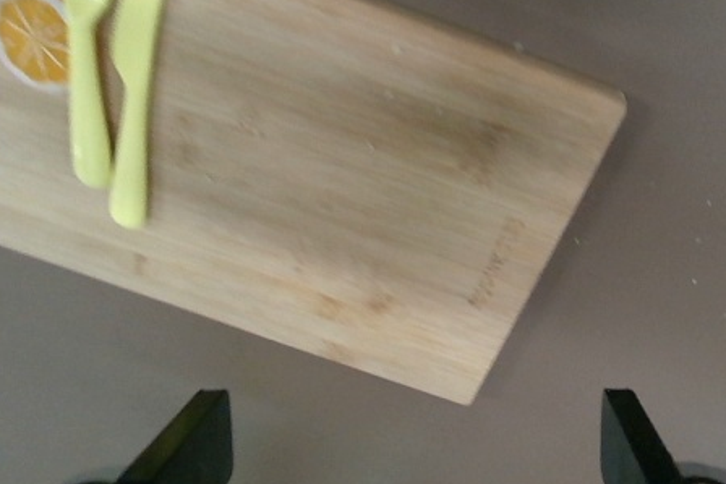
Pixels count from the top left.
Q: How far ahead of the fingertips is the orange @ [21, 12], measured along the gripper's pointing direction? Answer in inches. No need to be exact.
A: 6 in
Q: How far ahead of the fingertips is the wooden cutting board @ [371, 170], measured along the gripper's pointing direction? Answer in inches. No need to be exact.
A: 7 in
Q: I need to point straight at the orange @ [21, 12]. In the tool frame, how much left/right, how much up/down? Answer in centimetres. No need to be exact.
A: 21 cm to the left; 13 cm up
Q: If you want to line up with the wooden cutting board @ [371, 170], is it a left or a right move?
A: left
